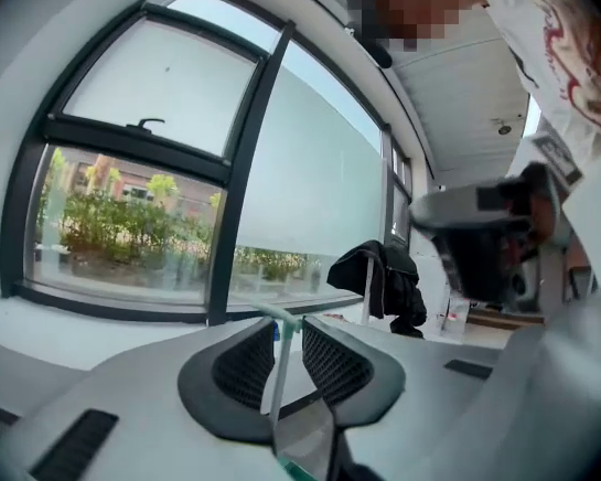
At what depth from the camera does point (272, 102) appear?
80.7 cm

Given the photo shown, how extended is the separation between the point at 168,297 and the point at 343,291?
1.25m

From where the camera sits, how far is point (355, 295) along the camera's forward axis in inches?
58.92

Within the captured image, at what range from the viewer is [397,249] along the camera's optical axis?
2.432 feet

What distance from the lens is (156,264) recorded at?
533 millimetres

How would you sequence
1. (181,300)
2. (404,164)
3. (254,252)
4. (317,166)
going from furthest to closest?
(404,164), (317,166), (254,252), (181,300)

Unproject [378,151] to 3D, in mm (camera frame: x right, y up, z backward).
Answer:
(977, 1079, -1815)

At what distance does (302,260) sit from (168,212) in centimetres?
77.5

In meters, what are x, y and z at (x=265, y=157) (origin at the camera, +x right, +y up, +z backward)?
(-0.183, 0.445, -0.813)

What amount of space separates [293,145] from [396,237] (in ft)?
5.70

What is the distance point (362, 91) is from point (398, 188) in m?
1.34

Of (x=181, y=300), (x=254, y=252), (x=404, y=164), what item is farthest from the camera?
(x=404, y=164)

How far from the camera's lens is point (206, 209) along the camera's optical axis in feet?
2.13

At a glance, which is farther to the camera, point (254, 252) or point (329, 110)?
point (329, 110)

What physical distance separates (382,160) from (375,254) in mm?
1712

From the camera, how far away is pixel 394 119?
174.3cm

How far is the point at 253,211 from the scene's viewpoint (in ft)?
2.61

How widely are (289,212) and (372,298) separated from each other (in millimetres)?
618

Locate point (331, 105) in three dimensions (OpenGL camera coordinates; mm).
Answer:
(282, 1140, -1169)

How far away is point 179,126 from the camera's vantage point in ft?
1.63

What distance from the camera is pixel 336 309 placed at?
3.836 ft

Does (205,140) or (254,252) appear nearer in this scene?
(205,140)

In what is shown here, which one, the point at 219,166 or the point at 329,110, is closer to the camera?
the point at 219,166
